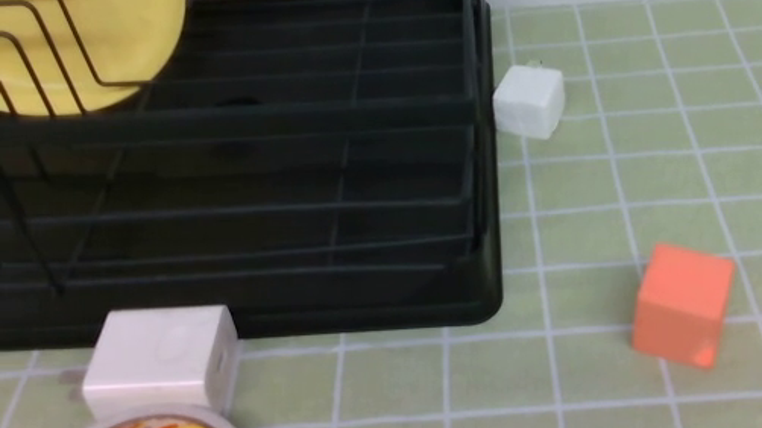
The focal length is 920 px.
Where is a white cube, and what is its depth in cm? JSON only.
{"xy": [527, 99], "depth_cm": 51.6}
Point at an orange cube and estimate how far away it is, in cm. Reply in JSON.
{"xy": [683, 296], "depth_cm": 38.5}
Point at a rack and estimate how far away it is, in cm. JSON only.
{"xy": [298, 178], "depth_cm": 48.8}
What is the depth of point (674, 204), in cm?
48.9
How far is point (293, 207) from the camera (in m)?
0.44
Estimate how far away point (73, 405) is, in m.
0.40
